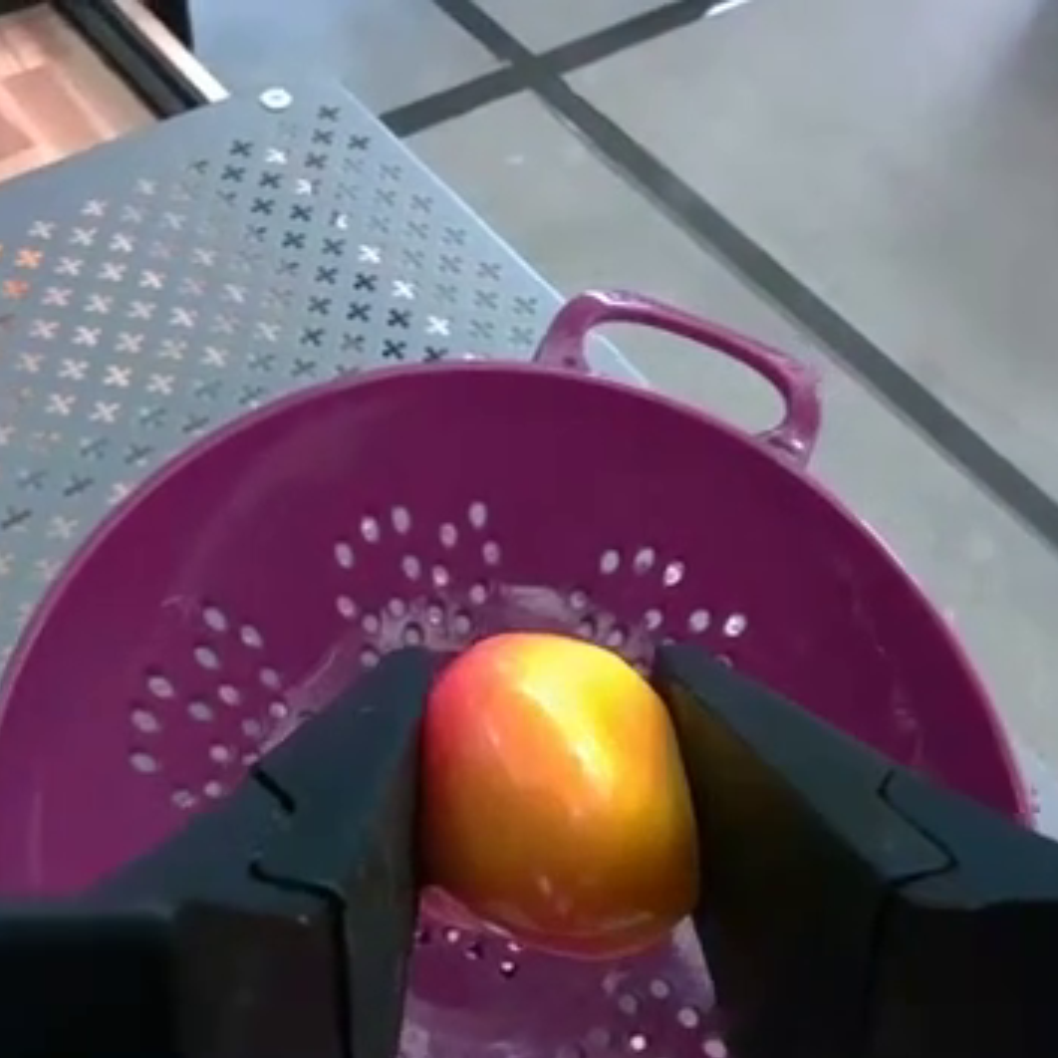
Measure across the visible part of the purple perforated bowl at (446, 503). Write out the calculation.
Real size ≈ 13.4 cm
Opposite edges: (38, 615), (887, 549)
Size in pixels = √((887 - 38)² + (615 - 549)²) = 852 px
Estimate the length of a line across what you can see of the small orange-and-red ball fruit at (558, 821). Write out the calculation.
Real size ≈ 2.9 cm
Opposite edges: (558, 638), (558, 951)
Size in pixels = 951 - 638 = 313 px
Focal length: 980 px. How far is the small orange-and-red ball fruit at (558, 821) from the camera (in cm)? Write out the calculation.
Depth = focal length × real size / size in pixels = 980 × 2.9 / 313 = 9.1 cm
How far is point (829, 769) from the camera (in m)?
0.074
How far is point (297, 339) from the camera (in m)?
0.258
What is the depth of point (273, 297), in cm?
26.5
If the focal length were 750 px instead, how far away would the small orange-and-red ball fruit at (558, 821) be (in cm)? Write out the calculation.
Depth = focal length × real size / size in pixels = 750 × 2.9 / 313 = 6.9 cm
